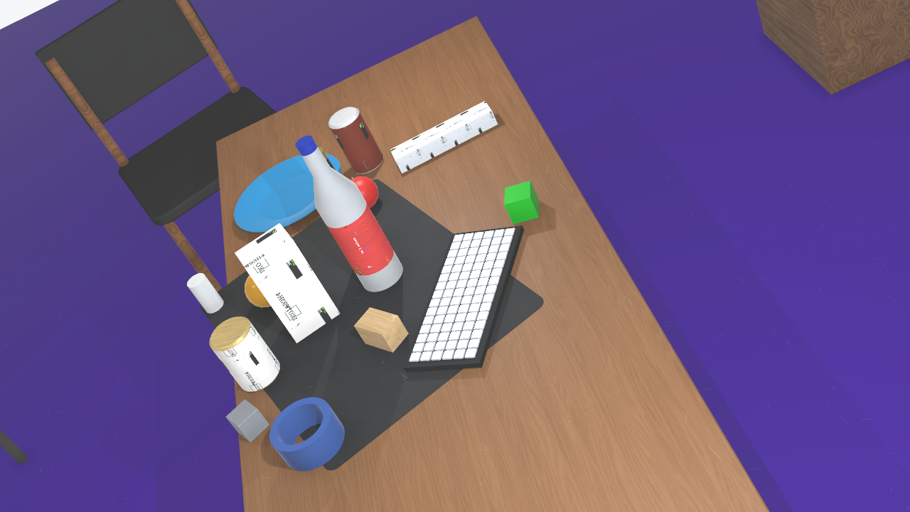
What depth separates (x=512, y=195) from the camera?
1.828 meters

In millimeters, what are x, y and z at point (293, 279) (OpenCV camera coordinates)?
(-264, 39, 1777)

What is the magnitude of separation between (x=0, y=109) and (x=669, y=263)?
369.9 cm

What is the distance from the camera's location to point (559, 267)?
1.722 meters

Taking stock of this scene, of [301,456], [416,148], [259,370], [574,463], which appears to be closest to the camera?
[574,463]

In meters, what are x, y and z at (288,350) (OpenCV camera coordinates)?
(-0.279, 0.159, 1.830)

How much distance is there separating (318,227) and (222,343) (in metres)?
0.413

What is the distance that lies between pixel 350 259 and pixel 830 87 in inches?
62.73

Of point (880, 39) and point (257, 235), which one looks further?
point (880, 39)

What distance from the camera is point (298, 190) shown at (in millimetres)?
2191

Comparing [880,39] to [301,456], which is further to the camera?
[880,39]

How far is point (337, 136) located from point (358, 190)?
0.359 metres

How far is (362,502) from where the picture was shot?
1.517m

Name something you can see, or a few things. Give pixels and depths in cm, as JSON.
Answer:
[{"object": "block", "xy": [381, 329], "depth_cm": 170.8}, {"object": "cylinder", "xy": [205, 293], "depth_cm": 196.9}]

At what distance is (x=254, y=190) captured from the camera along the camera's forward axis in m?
2.240

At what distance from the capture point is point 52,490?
288.2 cm

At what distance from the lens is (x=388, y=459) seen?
1559 mm

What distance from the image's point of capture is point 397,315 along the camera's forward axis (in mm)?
1719
